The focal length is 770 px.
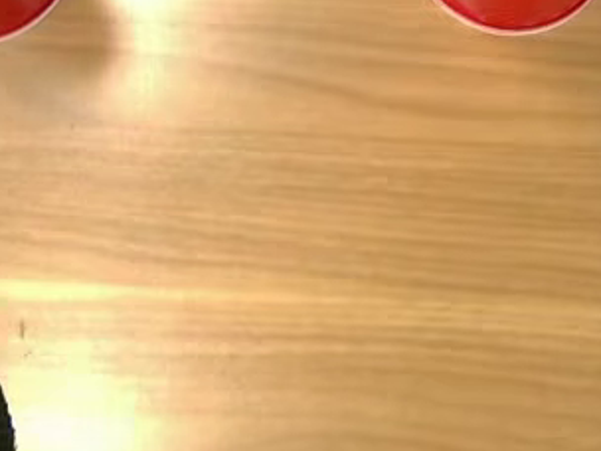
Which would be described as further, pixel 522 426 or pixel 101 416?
pixel 101 416

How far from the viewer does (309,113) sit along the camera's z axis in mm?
373

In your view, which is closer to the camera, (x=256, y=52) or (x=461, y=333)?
(x=461, y=333)

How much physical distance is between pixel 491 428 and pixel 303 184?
0.454 feet

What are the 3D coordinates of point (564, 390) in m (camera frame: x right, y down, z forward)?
(0.116, 0.072, 0.338)

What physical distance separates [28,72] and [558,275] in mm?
280

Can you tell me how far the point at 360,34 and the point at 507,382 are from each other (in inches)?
7.02

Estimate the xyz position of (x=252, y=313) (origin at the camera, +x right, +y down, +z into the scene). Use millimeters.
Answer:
(-21, 39, 363)

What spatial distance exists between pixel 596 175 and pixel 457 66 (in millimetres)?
84

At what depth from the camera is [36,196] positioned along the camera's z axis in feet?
1.272

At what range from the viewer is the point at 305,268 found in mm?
363

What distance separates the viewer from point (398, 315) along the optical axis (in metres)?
0.353

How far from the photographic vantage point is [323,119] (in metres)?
0.371

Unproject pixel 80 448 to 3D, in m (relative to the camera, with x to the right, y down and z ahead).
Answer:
(-0.098, 0.098, 0.367)

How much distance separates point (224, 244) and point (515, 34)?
0.173 metres

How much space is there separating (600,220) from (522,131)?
0.179 ft

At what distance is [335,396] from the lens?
35.3 centimetres

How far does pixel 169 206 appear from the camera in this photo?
37.7cm

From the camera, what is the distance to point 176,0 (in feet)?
1.286

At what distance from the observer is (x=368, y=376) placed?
35.2 centimetres
